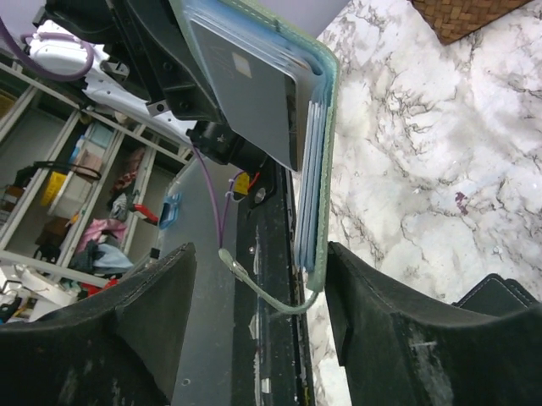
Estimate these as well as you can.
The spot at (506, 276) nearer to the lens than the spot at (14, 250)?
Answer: yes
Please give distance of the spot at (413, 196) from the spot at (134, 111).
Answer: approximately 46 cm
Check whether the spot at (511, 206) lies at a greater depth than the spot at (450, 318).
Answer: yes
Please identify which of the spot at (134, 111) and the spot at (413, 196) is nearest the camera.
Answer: the spot at (413, 196)
